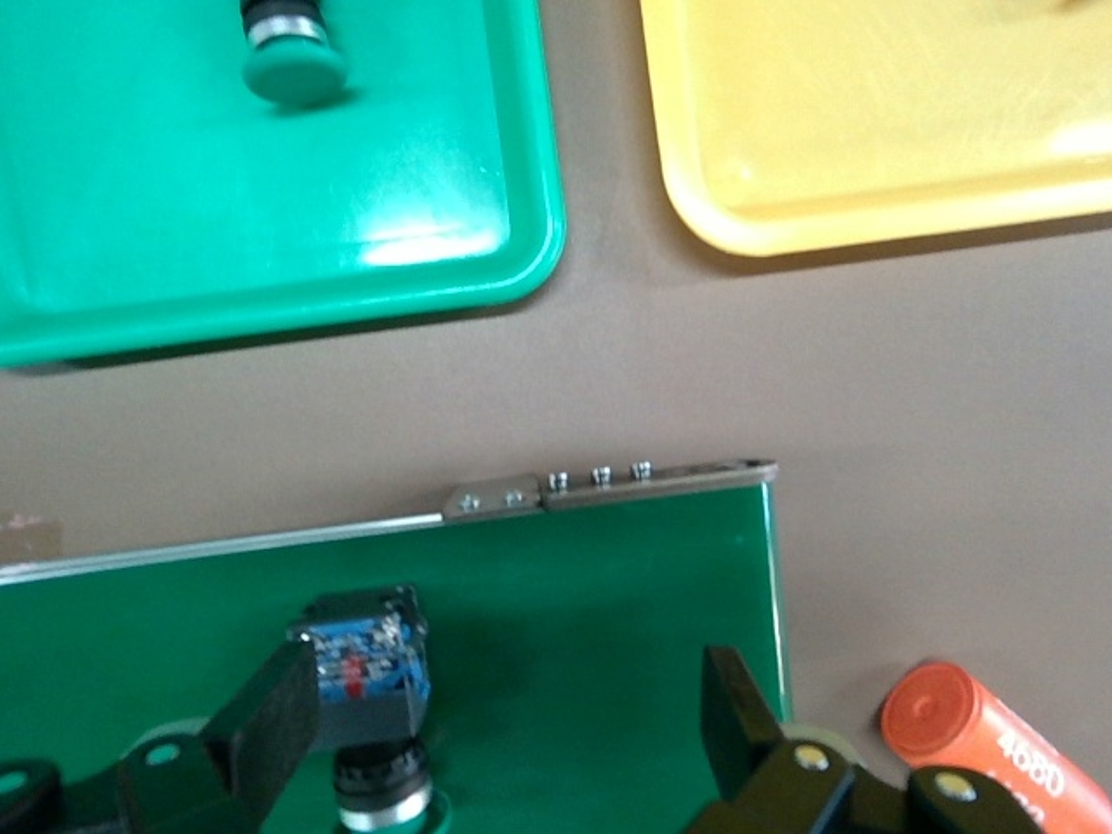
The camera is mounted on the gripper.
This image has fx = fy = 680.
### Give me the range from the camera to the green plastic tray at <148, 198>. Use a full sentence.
From where the picture was taken, the green plastic tray at <148, 198> is about 276 mm away.

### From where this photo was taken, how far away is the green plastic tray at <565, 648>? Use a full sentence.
The camera sees the green plastic tray at <565, 648> at a depth of 228 mm.

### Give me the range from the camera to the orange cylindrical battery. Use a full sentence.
As far as I can tell, the orange cylindrical battery is 280 mm from the camera.

